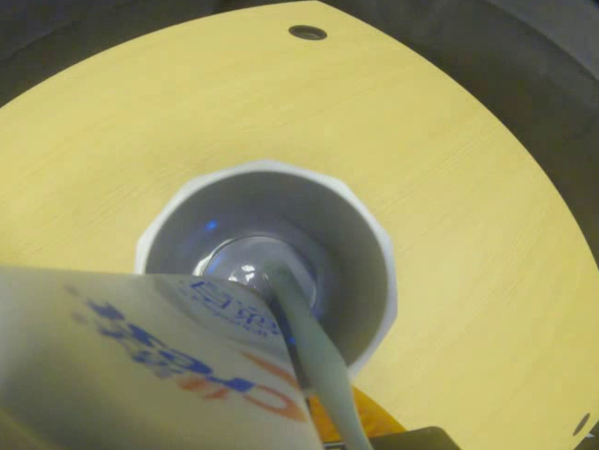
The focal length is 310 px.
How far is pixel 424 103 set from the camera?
0.303 meters

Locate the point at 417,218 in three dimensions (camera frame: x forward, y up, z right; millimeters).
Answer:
(239, 8, 97)

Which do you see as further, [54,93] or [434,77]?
[434,77]

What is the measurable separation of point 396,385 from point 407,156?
8.48 inches

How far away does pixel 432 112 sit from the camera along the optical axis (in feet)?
0.979

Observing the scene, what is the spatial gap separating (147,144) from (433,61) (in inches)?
15.74

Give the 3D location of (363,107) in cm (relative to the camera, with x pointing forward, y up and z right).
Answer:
(28.4, 13.5, 6.7)

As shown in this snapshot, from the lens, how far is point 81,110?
245 mm

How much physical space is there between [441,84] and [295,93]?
204mm

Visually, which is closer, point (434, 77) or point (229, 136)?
point (229, 136)

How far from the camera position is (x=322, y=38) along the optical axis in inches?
13.33

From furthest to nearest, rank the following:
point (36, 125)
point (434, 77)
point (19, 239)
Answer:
point (434, 77)
point (36, 125)
point (19, 239)

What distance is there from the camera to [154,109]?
0.837 feet

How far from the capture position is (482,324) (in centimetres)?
20.9

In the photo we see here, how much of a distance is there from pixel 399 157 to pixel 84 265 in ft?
0.927

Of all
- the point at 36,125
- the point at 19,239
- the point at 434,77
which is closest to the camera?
the point at 19,239

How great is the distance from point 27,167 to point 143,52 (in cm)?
21.6

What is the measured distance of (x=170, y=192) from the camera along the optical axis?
0.729 feet

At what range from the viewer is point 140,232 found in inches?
8.13

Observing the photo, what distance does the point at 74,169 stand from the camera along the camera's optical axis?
8.55 inches

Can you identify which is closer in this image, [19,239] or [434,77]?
[19,239]

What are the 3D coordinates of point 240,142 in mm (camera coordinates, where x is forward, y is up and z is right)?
(248, 80, -47)

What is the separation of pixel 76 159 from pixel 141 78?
0.132 meters
